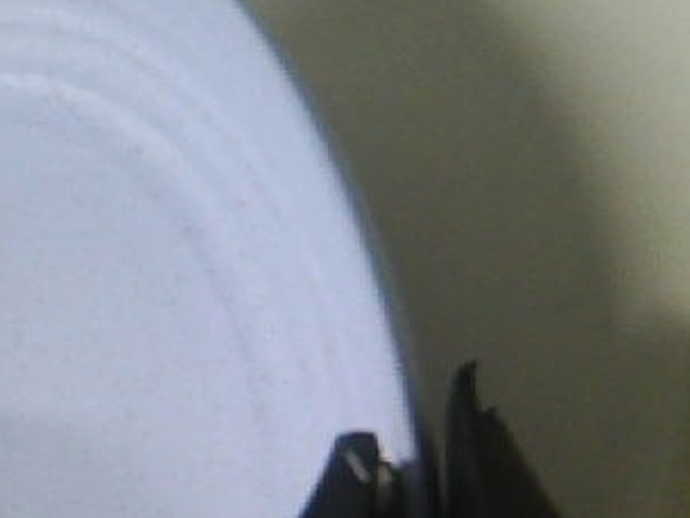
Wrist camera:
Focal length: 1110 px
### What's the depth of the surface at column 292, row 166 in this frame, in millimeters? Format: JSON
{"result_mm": 145}

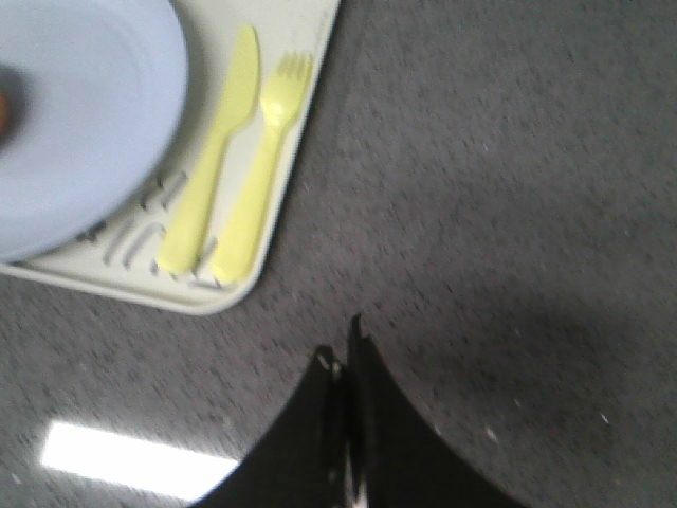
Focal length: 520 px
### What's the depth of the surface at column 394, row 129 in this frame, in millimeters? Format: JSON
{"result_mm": 324}

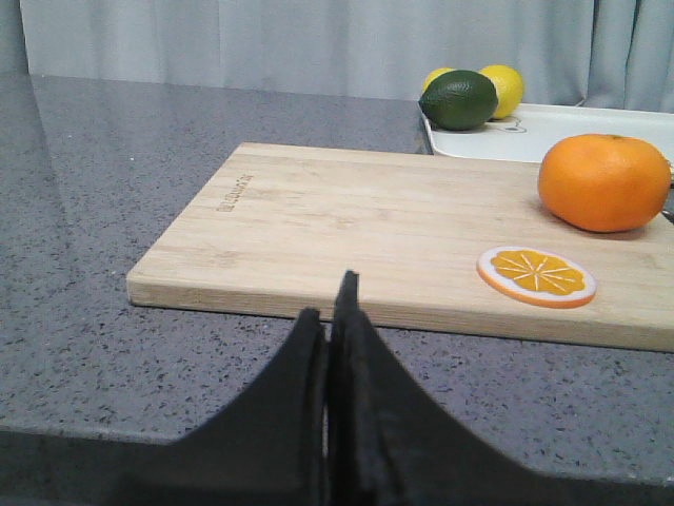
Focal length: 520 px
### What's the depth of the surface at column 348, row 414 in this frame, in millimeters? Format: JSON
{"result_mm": 89}

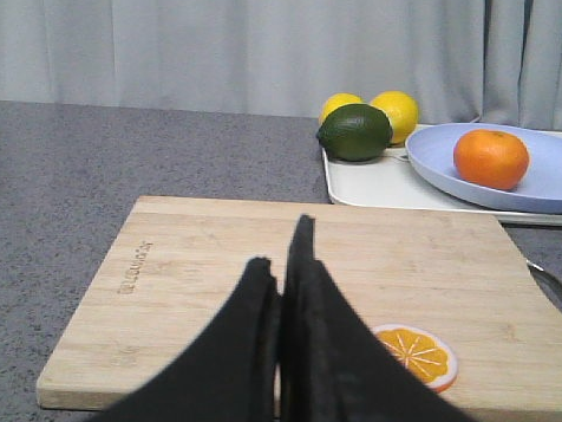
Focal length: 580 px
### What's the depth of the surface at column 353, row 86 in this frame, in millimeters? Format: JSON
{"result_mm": 826}

